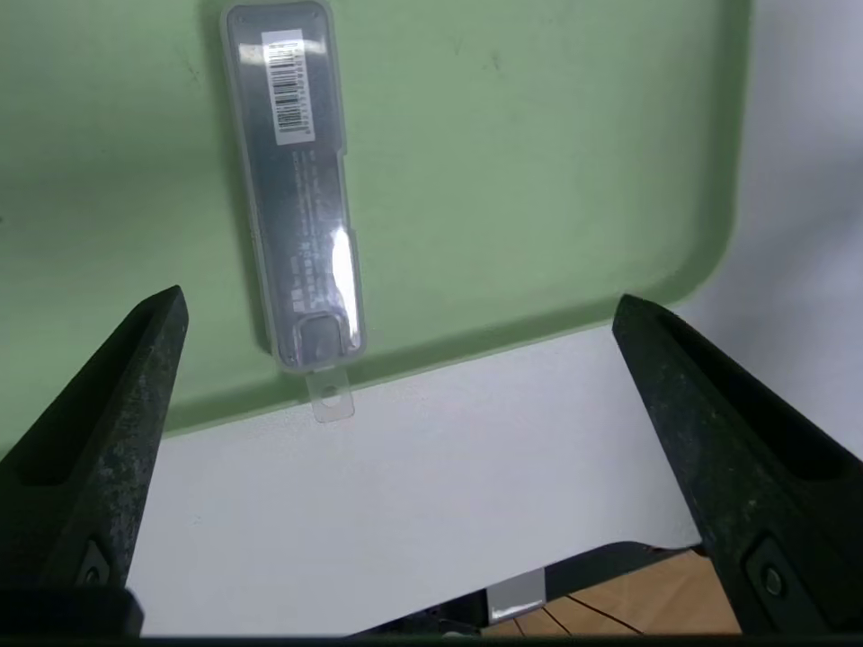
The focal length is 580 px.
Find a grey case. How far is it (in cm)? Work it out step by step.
Position in the image: (298, 188)
Edges: (247, 192), (344, 180)
Apparent size = sqrt((344 - 247)^2 + (192 - 180)^2) = 98 px
Actual size: about 3.3 cm
Distance = focal length * actual size / apparent size = 580 * 3.3 / 98 = 19.5 cm
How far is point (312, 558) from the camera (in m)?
0.27
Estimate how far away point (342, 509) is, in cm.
26.5
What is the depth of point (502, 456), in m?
0.28
